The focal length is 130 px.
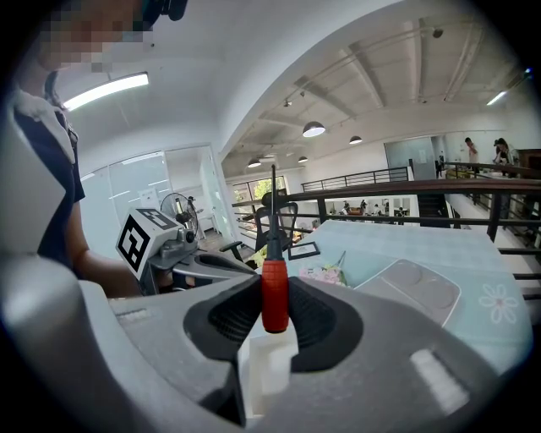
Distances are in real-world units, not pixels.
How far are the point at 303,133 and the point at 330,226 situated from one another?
2.66 meters

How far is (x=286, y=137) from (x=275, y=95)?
4333mm

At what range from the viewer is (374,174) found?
15.064 ft

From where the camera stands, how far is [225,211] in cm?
277.4

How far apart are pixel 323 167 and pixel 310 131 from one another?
3.88 meters

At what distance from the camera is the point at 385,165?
4.26 meters

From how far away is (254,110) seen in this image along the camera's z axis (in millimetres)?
1432

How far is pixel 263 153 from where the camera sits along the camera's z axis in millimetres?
5486

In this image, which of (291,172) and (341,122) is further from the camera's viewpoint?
(291,172)

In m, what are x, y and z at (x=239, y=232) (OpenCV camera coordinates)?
(-0.795, 0.478, 2.881)

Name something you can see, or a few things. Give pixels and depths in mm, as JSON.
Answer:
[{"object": "handle", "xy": [275, 298], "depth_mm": 98}]

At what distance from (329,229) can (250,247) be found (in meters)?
2.17

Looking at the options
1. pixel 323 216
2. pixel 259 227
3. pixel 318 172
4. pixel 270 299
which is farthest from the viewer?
pixel 318 172

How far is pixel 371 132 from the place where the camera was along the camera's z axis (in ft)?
13.50

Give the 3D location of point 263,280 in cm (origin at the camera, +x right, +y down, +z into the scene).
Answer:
(-0.9, 5.9, 10.3)

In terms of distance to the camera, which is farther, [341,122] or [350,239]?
[341,122]

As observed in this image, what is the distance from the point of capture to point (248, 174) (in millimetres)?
5338

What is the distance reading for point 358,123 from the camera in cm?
427.1
